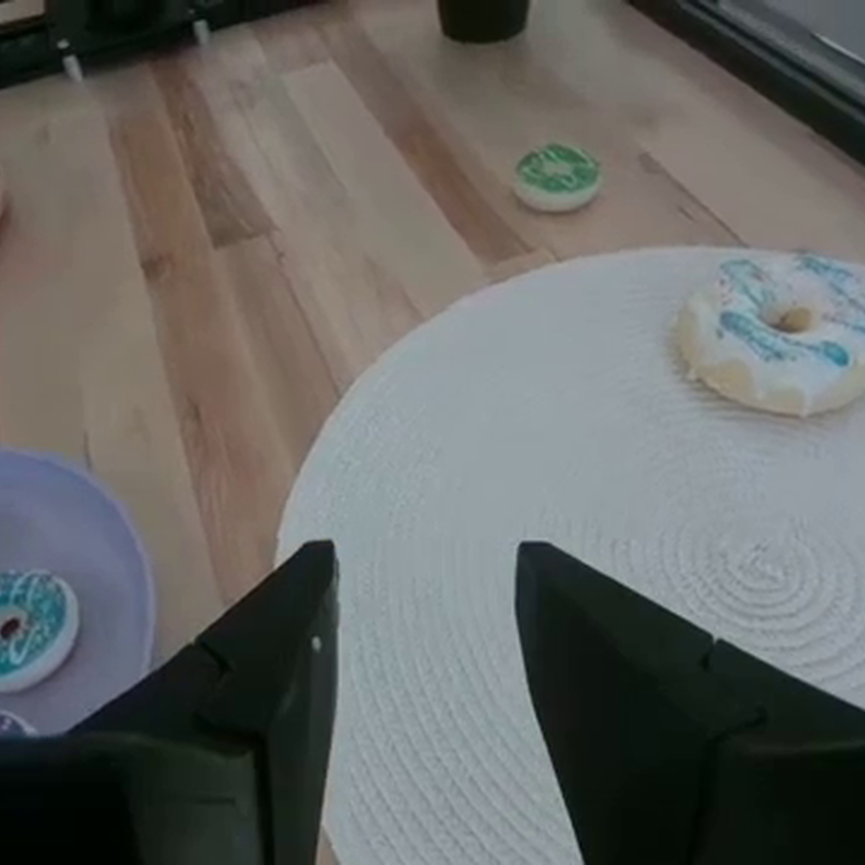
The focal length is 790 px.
Splitting the image down the middle, would the right piece hold more or less of the cream donut at column 786, row 337 than the left piece?
=> more
If the wrist camera were rolled a full turn about its viewing axis before the shot, which side of the cream donut at column 786, row 337 would the tiny green donut at column 556, row 169 appear on, left or right?
=> left
Viewed upside down, would the tiny green donut at column 556, row 169 look higher in the photo than the cream donut at column 786, row 337?
=> no
